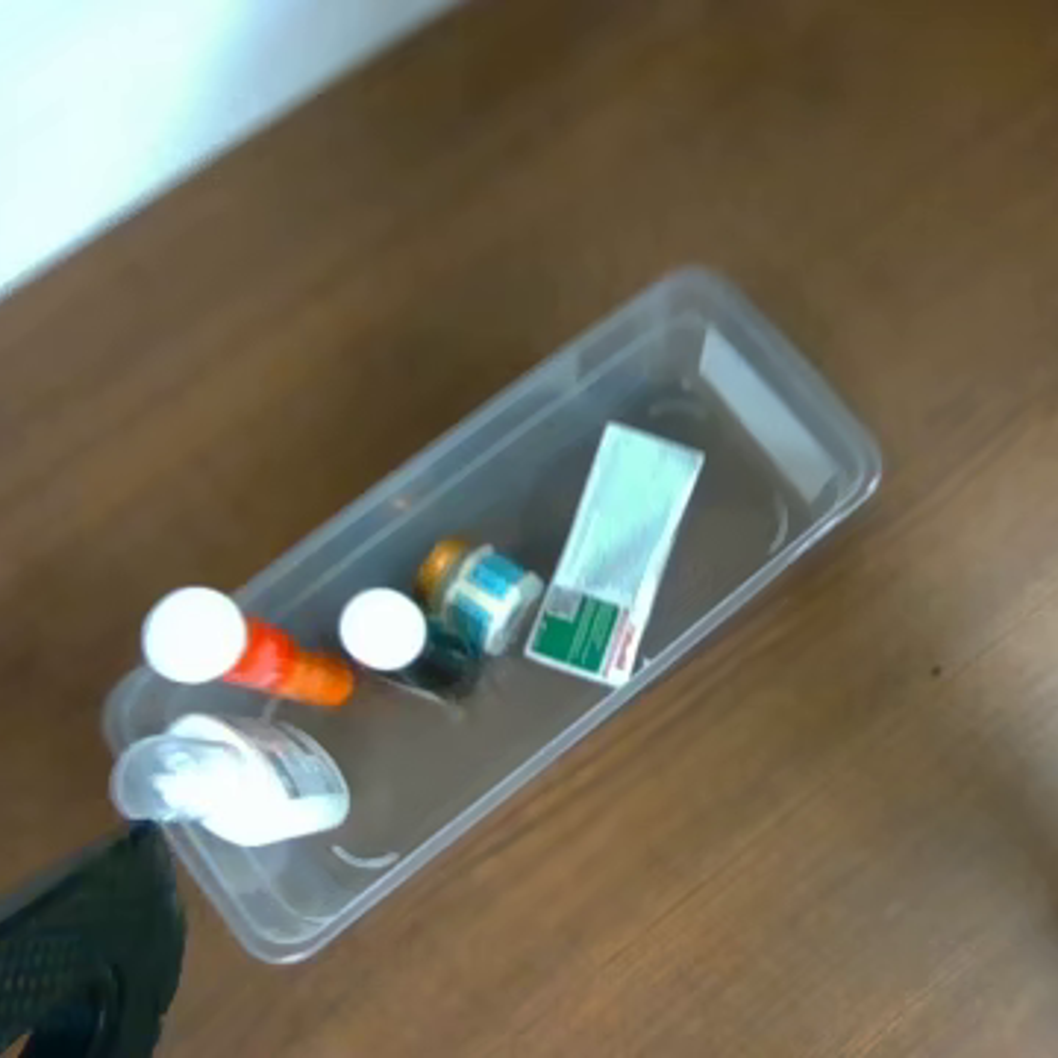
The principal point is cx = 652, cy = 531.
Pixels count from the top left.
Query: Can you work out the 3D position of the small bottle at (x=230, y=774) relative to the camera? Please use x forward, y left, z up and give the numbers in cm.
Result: (36.6, 16.2, -9.4)
